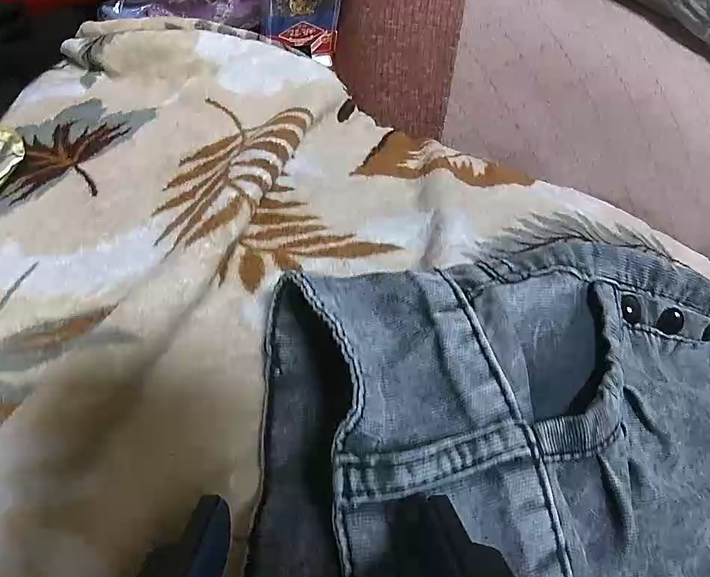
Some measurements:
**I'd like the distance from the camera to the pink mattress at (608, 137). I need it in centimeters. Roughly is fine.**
33 centimeters

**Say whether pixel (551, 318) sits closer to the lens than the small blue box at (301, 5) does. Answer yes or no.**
yes

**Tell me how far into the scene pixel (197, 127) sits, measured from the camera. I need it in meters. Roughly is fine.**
0.27 meters

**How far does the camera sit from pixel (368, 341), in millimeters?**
144 millimeters

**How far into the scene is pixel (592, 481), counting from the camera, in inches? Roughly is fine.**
5 inches

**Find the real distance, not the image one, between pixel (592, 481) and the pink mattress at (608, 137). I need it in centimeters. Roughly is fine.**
30 centimeters

